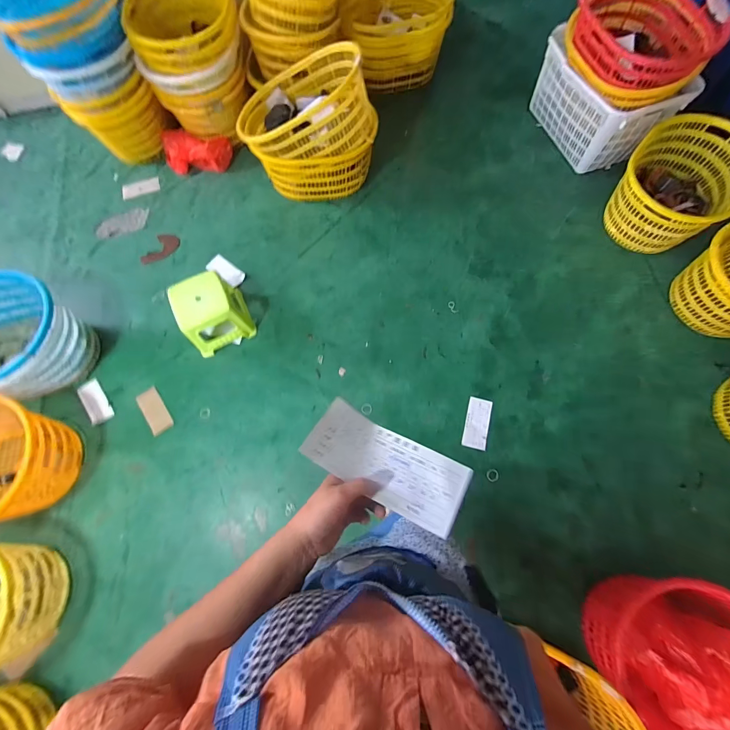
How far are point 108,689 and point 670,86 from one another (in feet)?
7.808

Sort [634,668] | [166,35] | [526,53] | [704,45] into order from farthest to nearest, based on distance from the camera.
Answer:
[526,53] → [166,35] → [704,45] → [634,668]

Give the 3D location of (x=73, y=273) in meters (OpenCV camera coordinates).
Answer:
(-1.467, -0.460, 1.683)

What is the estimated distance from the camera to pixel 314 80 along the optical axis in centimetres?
158.3

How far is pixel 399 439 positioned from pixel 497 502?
105.3 cm

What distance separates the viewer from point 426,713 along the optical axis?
0.688 feet

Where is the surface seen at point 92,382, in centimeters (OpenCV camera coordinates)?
(-124.6, 8.0, 153.1)

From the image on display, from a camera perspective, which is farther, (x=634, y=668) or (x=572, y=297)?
(x=572, y=297)

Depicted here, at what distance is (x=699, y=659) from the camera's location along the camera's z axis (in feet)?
3.062

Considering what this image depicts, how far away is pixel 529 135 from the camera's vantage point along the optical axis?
1998 millimetres

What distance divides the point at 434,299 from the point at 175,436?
1.303 m

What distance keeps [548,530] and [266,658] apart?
4.382 feet

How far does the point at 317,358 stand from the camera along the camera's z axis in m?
1.529

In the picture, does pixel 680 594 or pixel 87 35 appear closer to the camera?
pixel 680 594

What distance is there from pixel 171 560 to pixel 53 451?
62.3 centimetres

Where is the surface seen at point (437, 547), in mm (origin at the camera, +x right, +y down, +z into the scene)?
(139, 352, 644)

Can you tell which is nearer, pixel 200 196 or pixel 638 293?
pixel 638 293

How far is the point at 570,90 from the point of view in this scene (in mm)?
1600

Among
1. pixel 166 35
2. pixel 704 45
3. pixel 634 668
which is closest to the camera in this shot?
pixel 634 668

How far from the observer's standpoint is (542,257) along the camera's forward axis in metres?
1.611

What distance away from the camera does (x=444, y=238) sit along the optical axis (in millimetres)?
1651

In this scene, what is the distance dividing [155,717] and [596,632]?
1335 mm

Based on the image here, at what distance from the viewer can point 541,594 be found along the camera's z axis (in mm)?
1222
